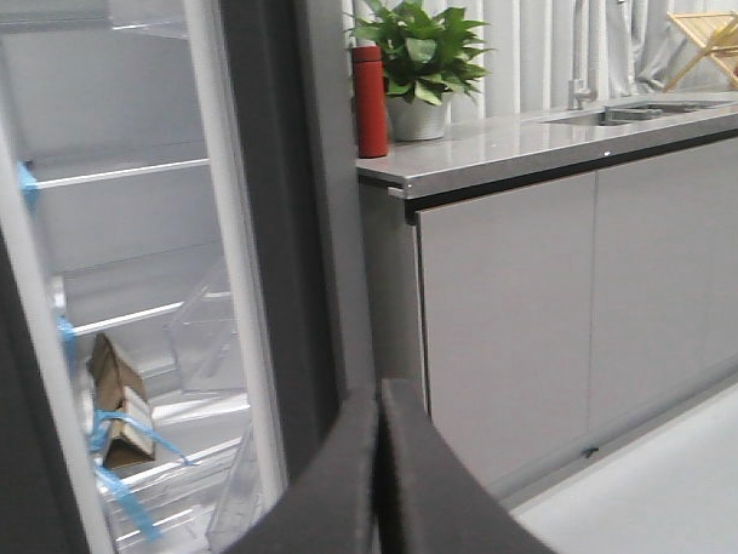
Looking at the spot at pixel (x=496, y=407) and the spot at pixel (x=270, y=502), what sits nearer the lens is the spot at pixel (x=270, y=502).
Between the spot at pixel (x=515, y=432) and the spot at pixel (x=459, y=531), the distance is 1.40 meters.
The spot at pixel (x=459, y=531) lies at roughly 0.07 meters from the camera.
